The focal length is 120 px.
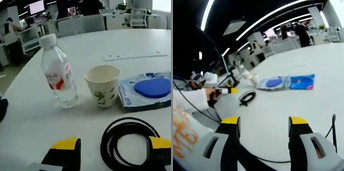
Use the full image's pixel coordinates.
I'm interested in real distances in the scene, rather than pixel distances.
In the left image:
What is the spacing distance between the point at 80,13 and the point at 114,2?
3.151 meters

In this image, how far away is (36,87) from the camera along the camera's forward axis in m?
0.399

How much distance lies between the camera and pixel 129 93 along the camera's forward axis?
10.59 inches

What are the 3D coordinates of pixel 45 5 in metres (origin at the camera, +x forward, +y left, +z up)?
(2.757, 1.383, 2.345)

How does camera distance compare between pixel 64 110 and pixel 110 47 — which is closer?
pixel 64 110

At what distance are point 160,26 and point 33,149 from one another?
3.714 metres

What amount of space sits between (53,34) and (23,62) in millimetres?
3363

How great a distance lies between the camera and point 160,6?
102.31 inches

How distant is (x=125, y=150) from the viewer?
0.173 meters

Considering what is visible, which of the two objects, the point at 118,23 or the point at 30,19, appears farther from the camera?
the point at 118,23

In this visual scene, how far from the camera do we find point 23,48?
7.693ft

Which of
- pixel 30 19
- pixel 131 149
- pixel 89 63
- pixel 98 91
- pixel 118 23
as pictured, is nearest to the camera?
pixel 131 149

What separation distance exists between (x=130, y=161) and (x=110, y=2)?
591.6 cm

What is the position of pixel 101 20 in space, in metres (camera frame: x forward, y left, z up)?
(0.969, -0.122, 0.607)

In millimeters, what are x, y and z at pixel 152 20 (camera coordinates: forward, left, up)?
(2492, -1748, 1860)

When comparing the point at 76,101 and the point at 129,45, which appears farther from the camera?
the point at 129,45

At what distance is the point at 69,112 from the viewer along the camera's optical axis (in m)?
0.275

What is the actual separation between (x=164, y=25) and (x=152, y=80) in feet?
11.508

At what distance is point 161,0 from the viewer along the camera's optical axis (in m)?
2.426

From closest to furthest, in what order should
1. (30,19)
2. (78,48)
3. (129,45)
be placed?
1. (129,45)
2. (78,48)
3. (30,19)

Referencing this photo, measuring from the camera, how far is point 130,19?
2667 mm

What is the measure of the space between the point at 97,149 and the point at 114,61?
1.106 feet

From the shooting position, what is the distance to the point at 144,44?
0.545 meters
